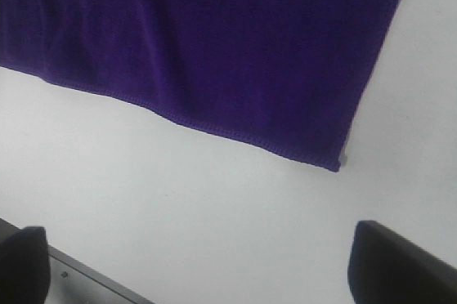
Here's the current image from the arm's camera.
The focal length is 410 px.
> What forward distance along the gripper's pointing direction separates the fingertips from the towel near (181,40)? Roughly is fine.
Roughly 0.16 m
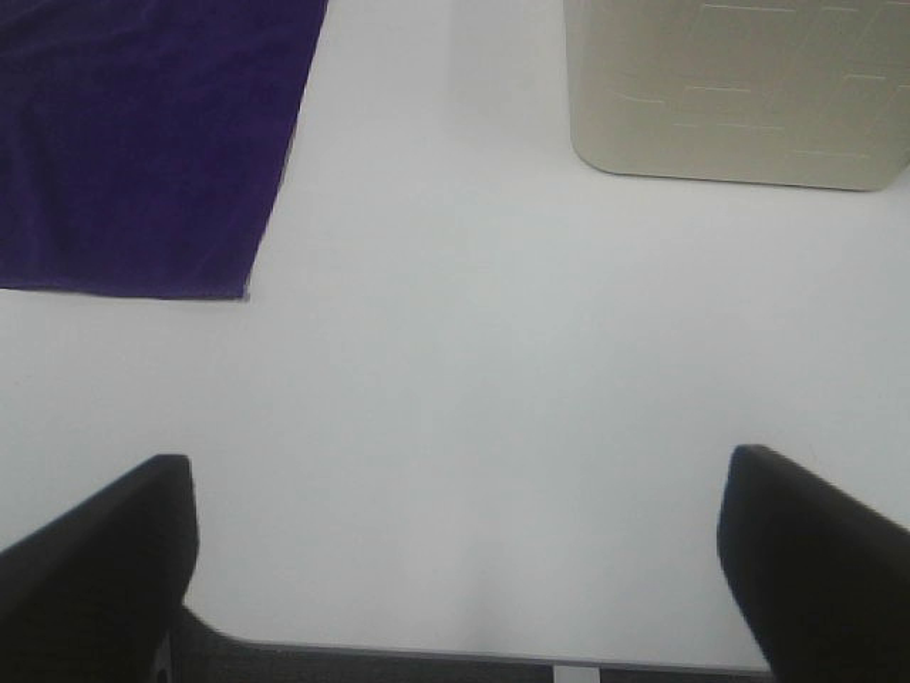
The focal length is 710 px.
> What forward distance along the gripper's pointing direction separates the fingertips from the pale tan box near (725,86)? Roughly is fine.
Roughly 0.31 m
